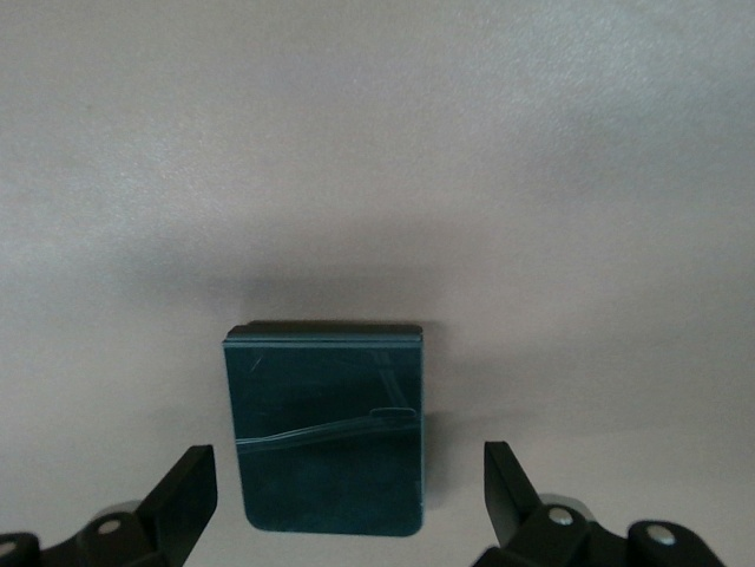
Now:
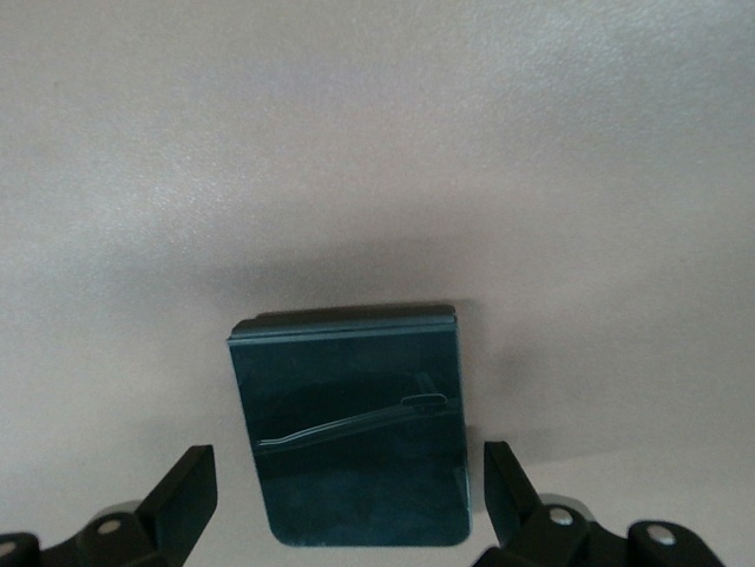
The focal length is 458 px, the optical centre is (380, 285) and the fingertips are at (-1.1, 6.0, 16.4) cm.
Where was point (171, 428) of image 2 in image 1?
[161, 418]
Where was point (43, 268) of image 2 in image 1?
[56, 266]
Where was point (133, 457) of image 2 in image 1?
[122, 443]
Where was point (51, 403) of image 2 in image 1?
[50, 388]
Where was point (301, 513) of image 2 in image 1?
[274, 501]
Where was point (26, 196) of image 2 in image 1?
[49, 201]
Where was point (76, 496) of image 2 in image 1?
[64, 477]
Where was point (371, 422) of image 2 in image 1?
[345, 430]
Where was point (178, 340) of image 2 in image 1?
[176, 339]
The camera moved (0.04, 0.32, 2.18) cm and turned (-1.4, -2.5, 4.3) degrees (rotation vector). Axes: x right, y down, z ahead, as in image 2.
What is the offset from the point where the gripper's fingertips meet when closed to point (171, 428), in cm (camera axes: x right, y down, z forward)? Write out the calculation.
In image 1: (161, 418)
Lens distortion: small
Without the rotation = (161, 418) rotated by (1.4, 2.5, -4.3) degrees = (196, 418)
Shift in x = 196 − 171 = 25 px
Pixels from centre = 196 − 380 = -184 px
Depth = (focal length × move right − pixels from centre × move ahead) / shift = (458 × 0.04 − (-184) × 2.18) / 25 = (18.32 − (-401.12)) / 25 = 419.44 / 25 = 16.8 cm
Right of the camera = (x − centre x) × depth / focal length = (171 − 380) × 16.8 / 458 = -7.7 cm
Down from the camera = (y − centre y) × depth / focal length = (428 − 285) × 16.8 / 458 = 5.2 cm
Offset = (right, down, depth) − fingertips = (-7.7, 5.2, 16.8) − (-1.1, 6.0, 16.4) = (-6.6, -0.8, 0.4) cm
Between the fingers? no
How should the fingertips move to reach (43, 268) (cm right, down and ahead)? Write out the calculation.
In image 1: (56, 266)
Lens distortion: small
Without the rotation = (56, 266) rotated by (1.4, 2.5, -4.3) degrees = (84, 278)
Shift in x = 84 − 43 = 41 px
Pixels from centre = 84 − 380 = -296 px
Depth = (focal length × move right − pixels from centre × move ahead) / shift = (458 × 0.04 − (-296) × 2.18) / 41 = (18.32 − (-645.28)) / 41 = 663.6 / 41 = 16.2 cm
Right of the camera ≈ -12.1 cm
Down from the camera ≈ -0.6 cm
Offset = (right, down, depth) − fingertips = (-12.1, -0.6, 16.2) − (-1.1, 6.0, 16.4) = (-11.0, -6.6, -0.2) cm
Between the fingers? no
